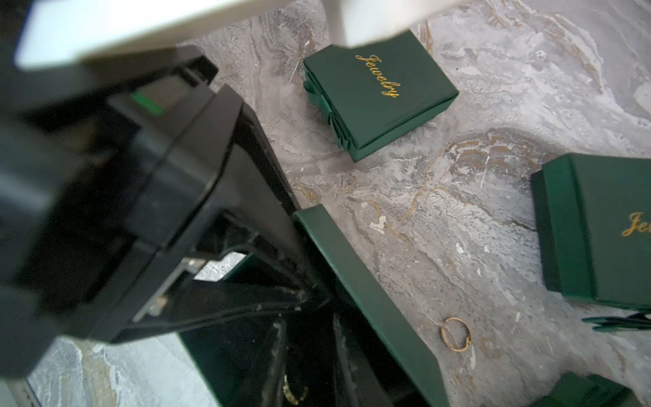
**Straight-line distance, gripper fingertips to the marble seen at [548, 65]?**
28.9 centimeters

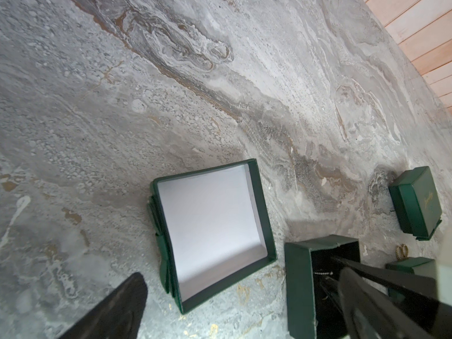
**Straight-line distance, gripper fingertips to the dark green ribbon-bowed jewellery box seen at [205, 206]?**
7.7 centimeters

